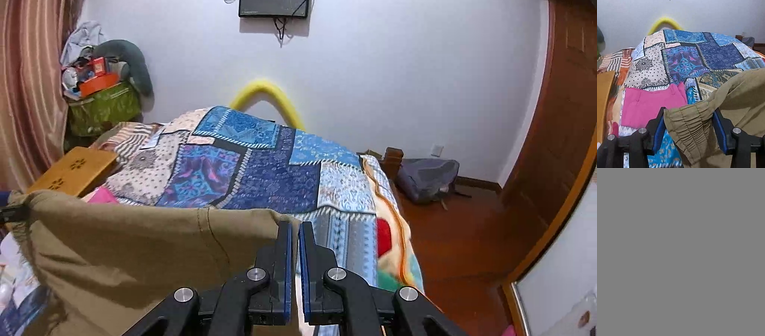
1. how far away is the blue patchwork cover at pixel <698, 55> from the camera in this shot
About 56.5 cm.
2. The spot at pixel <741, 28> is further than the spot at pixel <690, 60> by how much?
Just about 88.4 cm.
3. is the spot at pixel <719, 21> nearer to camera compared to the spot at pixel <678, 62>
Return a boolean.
false
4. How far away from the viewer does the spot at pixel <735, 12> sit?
Its depth is about 123.0 cm.
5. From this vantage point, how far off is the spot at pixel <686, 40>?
Roughly 62.8 cm from the viewpoint.
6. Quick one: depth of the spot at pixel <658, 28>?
Roughly 124.8 cm.
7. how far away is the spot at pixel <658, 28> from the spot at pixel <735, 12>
approx 111.9 cm
